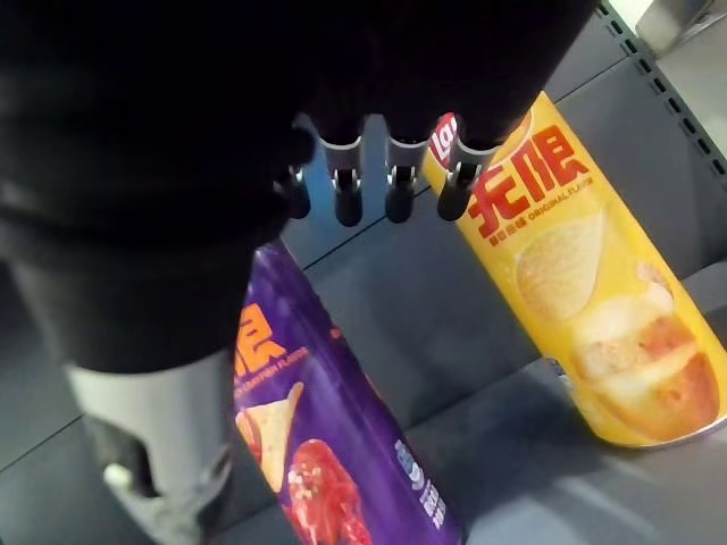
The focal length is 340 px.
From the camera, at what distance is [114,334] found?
0.061 metres

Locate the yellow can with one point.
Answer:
(591, 307)

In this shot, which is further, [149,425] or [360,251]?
[360,251]

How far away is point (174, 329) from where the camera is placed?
0.063 metres

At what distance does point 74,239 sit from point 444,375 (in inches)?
15.31

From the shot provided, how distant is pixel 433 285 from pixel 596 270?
0.739 feet

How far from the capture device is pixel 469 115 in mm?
83

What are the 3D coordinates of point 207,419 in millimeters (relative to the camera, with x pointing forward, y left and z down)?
(81, 34, 31)

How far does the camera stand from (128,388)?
71 millimetres

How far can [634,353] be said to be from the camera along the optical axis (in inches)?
6.57

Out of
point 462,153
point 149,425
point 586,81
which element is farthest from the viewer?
point 586,81

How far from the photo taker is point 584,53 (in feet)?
1.129

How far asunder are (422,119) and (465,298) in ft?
1.064

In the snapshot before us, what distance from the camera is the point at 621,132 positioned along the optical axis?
1.135ft

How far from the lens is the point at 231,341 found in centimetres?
7.6

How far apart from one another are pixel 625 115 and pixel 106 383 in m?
0.466

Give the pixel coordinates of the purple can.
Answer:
[329,455]

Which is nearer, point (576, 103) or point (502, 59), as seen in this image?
point (502, 59)

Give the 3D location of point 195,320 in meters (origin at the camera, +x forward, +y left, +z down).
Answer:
(0.064, 0.029, 0.006)
